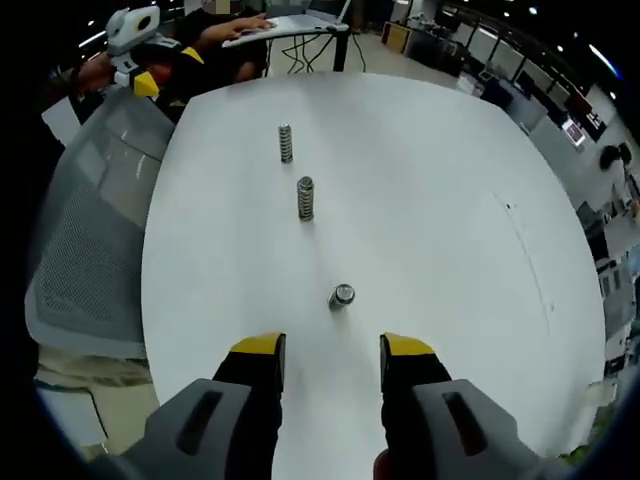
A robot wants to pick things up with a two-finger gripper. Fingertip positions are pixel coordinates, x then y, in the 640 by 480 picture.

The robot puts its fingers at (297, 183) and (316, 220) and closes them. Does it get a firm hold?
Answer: Yes

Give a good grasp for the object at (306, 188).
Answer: [[286, 202], [324, 200]]

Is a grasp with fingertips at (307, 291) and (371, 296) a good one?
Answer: Yes

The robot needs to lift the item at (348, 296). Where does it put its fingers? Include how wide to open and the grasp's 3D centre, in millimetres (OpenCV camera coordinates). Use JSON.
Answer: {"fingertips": [[322, 286], [356, 313]], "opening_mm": 36, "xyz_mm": [10, 47, 172]}

